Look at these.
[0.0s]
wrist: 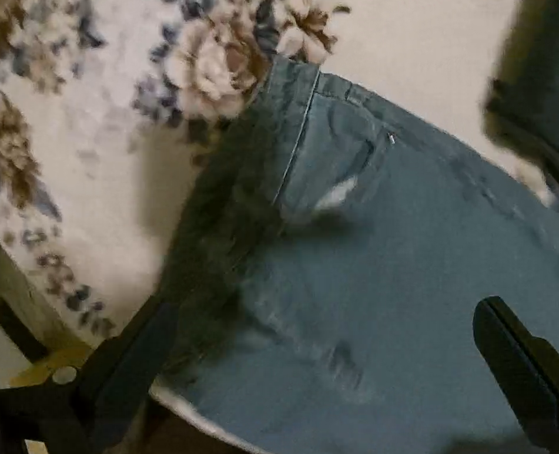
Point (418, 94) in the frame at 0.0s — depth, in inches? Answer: ~7.8 inches
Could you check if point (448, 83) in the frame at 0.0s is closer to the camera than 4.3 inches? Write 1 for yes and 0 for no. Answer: 0
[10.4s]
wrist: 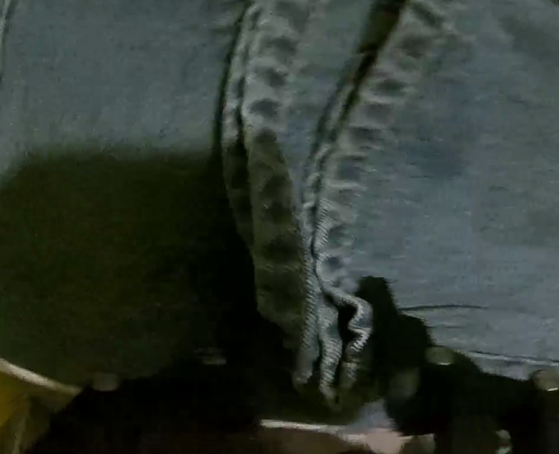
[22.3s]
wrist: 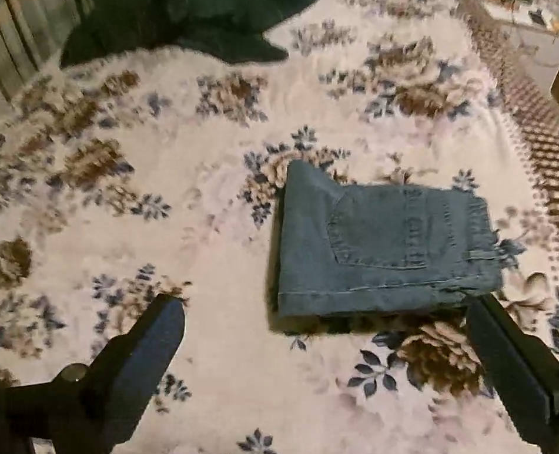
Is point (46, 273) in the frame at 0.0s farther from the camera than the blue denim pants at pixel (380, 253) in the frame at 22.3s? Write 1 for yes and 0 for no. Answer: 0
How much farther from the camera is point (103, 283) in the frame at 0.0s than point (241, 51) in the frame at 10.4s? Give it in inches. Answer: 7.1 inches
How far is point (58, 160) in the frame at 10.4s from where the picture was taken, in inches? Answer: ~4.3 inches
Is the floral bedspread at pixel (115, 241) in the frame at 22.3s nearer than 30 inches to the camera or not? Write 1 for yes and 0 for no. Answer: 1
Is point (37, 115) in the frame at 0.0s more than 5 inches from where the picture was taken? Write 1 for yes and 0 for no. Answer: 1
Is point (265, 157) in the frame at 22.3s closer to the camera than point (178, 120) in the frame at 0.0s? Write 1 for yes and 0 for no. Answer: 0
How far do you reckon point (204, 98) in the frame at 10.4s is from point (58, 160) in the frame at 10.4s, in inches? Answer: ~2.3 inches
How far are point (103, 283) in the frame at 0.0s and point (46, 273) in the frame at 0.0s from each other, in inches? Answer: ~3.3 inches
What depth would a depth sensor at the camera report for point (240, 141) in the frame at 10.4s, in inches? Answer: ~4.2 inches
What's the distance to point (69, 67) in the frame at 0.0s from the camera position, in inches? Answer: ~9.8 inches
